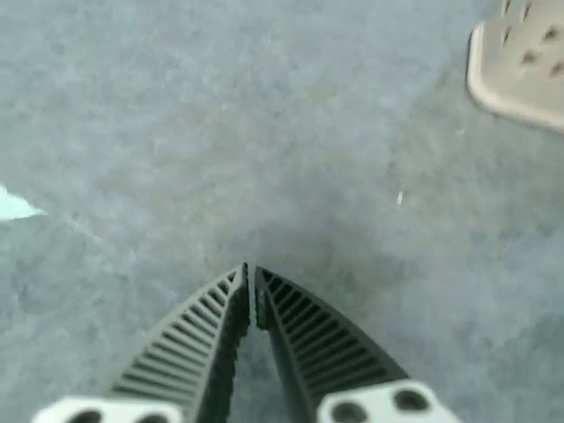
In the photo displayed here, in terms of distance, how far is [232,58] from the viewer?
21.7 cm

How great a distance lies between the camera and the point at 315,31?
233mm

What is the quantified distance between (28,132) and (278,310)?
15.2 cm

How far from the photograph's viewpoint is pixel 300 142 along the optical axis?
200 mm

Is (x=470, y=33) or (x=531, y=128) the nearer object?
(x=531, y=128)

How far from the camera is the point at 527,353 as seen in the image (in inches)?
6.72

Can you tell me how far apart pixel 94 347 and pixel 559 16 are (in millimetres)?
236

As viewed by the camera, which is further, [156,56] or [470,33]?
[470,33]

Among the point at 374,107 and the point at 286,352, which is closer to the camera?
the point at 286,352

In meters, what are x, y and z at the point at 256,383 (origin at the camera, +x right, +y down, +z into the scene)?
(-0.009, 0.066, 0.154)

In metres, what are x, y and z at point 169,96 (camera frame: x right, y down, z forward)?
(-0.056, -0.059, 0.202)

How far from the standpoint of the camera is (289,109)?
208 millimetres

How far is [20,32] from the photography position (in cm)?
20.7

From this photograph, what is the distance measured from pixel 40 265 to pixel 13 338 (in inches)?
1.13

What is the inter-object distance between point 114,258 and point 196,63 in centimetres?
11.2

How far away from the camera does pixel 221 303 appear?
0.111 m

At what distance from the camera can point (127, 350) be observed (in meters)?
0.153
